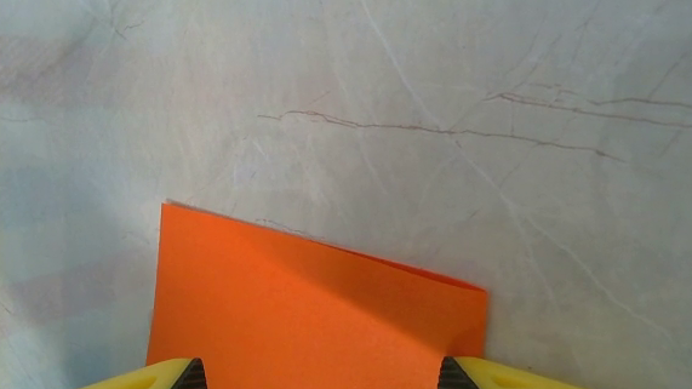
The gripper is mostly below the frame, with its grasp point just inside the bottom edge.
Compute the depth of the orange paper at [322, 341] in camera coordinates. Measure in centimeters. Answer: 11.1
